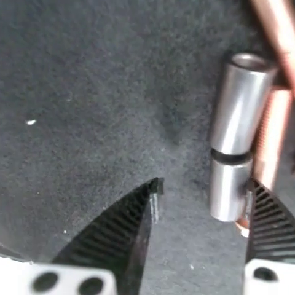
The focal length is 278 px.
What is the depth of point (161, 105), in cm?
12.4
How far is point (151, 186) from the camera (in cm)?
12.0
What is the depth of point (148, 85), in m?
0.119
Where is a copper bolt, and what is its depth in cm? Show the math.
Pixel: (272, 132)
Edge pixels: (257, 134), (283, 140)
Span in the image = sqrt((283 - 257)^2 + (140 - 134)^2) = 27 px
Real span: about 1.1 cm
Distance = focal length * real span / span in the image = 278 * 1.1 / 27 = 11.3 cm
